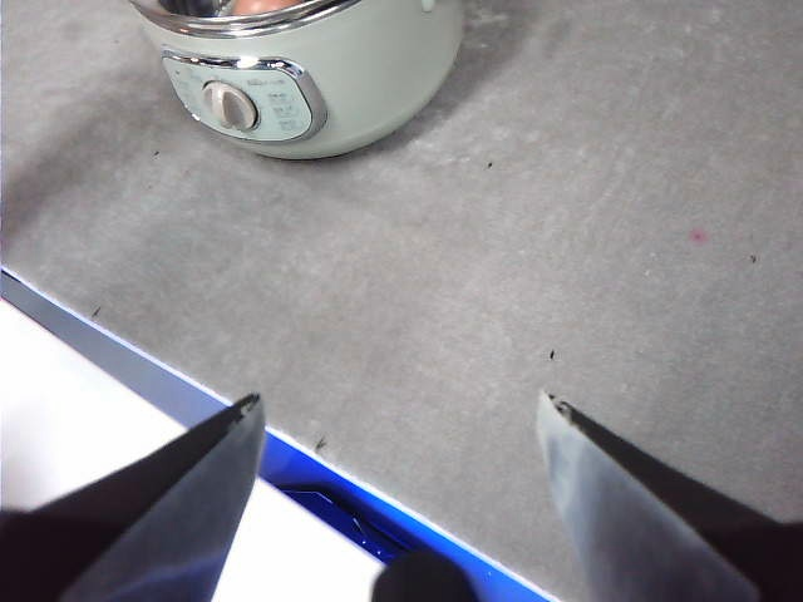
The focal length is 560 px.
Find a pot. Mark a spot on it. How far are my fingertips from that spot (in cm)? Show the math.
Where the fingertips would meet: at (415, 435), depth: about 12.3 cm
Pot: at (365, 75), depth: about 39.0 cm
Forward = object depth - fingertip depth = 39.0 - 12.3 = 26.7 cm
Right of the fingertips: about -3.2 cm
Down from the fingertips: about -18.4 cm
Distance = sqrt(forward^2 + right^2 + down^2) = sqrt(26.7^2 + (-3.2)^2 + (-18.4)^2) = 32.6 cm
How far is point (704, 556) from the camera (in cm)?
7.6
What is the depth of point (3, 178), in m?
0.522
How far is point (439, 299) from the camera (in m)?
0.397
